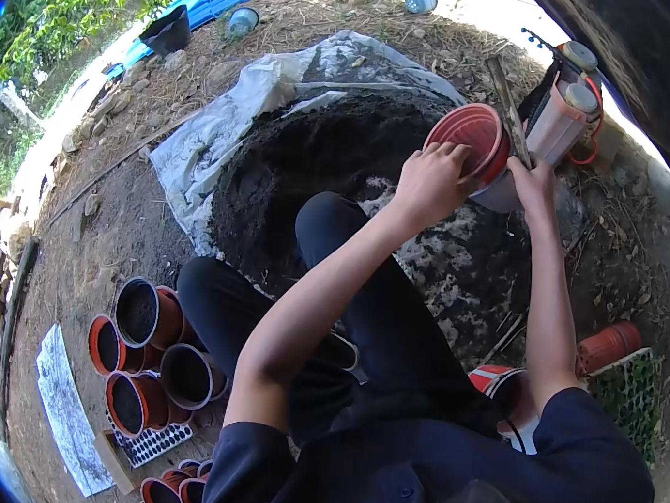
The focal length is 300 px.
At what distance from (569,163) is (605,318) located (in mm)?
678

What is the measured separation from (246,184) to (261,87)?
50.5cm

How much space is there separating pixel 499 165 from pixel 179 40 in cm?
203.2

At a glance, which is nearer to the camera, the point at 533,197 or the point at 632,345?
the point at 533,197

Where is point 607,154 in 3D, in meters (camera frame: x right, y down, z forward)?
(1.125, -0.423, 0.813)

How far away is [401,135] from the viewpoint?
1.024 metres

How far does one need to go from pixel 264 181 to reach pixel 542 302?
33.10 inches

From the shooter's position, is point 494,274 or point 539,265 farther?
point 494,274

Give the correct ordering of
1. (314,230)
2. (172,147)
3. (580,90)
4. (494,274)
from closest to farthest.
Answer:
(314,230)
(580,90)
(494,274)
(172,147)

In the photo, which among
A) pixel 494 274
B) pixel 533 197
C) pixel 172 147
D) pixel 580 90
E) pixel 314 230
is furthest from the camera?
pixel 172 147

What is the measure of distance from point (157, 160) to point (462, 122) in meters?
1.304

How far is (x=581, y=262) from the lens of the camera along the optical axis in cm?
85.8

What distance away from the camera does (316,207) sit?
1.523ft

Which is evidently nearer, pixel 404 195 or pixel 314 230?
pixel 404 195

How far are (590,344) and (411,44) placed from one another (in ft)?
5.094

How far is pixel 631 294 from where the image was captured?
764mm

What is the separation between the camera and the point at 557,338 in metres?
0.340

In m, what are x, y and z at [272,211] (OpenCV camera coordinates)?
(-0.198, -0.121, 0.914)

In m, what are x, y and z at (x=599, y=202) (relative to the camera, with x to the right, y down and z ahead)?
(1.085, -0.208, 0.867)

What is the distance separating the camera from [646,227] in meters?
0.772

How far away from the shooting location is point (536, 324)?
1.219ft

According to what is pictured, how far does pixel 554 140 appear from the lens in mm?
702

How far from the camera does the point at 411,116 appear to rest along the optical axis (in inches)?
42.29
